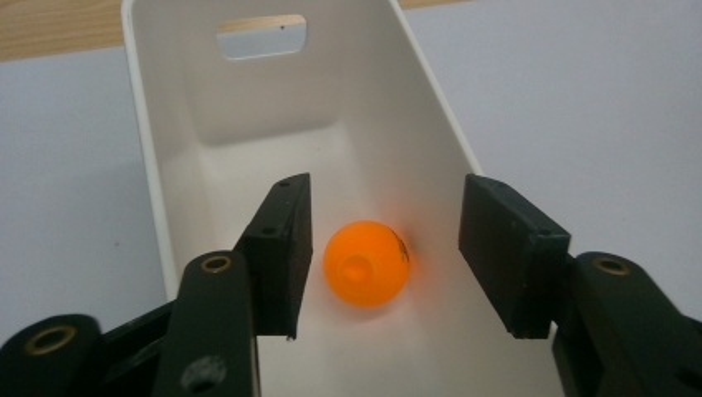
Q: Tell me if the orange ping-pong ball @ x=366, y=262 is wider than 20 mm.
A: Yep.
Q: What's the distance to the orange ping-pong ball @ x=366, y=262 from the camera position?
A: Approximately 16.4 cm.
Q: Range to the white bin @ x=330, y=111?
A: Looks like 21.6 cm.
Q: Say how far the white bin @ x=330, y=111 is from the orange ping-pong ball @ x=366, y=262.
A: I'd say 9.9 cm.
